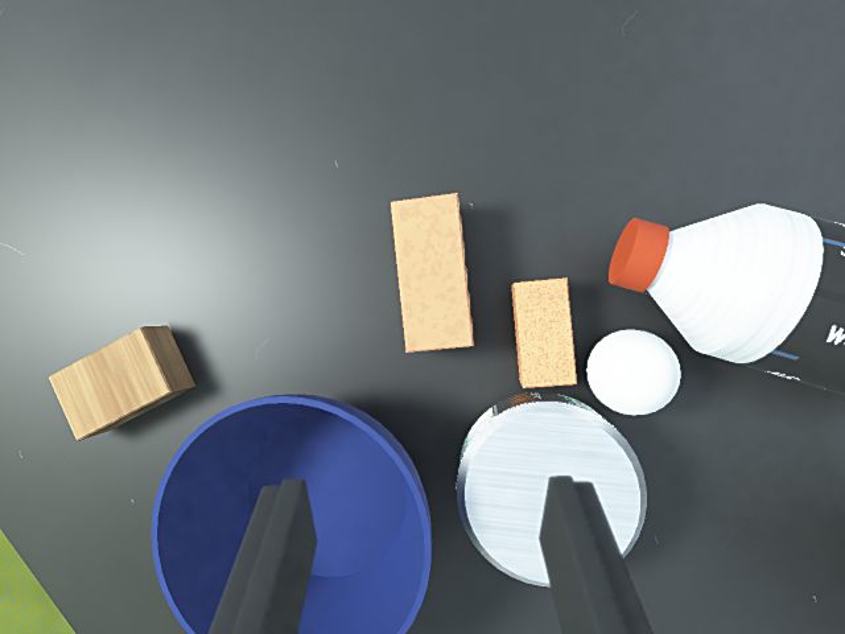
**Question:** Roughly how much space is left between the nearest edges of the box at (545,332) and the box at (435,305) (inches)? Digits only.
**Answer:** 0.9

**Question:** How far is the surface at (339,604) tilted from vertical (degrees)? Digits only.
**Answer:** 23

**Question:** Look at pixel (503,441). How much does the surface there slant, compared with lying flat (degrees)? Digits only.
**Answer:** 0

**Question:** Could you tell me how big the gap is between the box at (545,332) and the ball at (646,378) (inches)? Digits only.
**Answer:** 0.2

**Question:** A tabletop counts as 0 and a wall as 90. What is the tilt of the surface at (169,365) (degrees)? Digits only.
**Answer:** 90

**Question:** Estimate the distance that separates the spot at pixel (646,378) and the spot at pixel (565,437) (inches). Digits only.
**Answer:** 1.7

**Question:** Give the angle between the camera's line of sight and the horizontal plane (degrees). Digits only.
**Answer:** 83

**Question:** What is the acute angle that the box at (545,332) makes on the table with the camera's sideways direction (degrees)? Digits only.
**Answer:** 85

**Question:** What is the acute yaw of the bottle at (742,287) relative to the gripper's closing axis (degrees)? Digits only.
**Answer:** 18

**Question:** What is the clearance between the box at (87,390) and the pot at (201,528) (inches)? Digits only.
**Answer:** 1.5

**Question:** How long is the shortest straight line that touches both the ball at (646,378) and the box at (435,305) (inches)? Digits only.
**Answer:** 2.2

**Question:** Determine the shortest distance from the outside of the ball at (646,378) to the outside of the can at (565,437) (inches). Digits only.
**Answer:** 0.2

